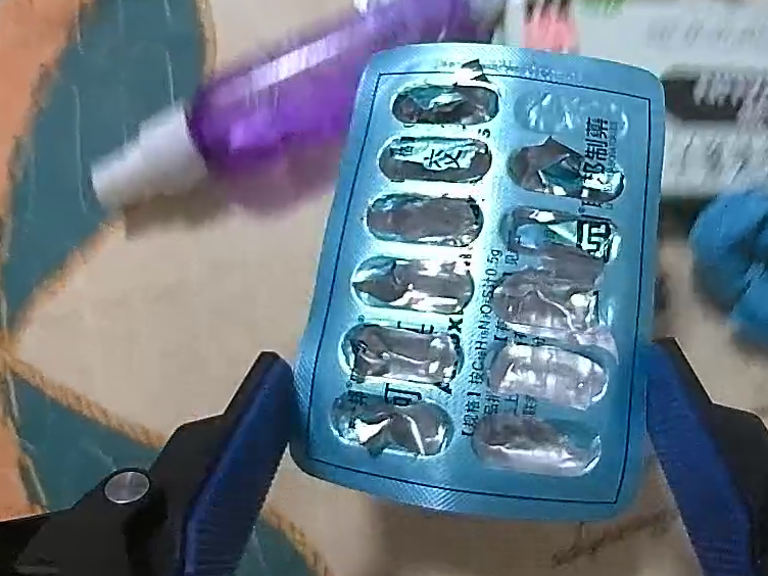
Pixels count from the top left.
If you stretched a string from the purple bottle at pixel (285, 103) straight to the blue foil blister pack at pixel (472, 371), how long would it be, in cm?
10.6 centimetres
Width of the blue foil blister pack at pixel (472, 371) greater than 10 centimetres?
No
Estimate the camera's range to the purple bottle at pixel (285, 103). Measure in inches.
7.1 inches
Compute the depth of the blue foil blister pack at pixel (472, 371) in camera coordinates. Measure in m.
0.112 metres
